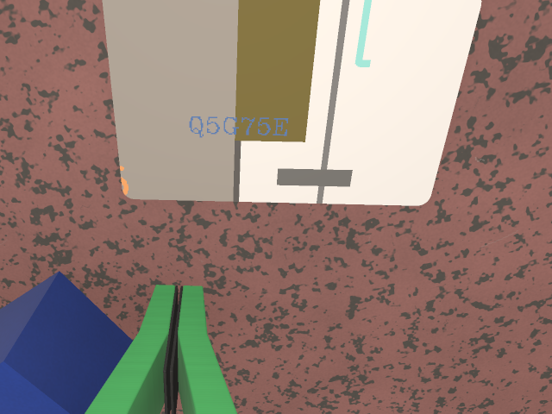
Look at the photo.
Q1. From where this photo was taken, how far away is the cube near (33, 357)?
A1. 11.0 cm

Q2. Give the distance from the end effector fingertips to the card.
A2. 7.7 cm

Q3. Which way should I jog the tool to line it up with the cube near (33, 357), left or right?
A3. Left

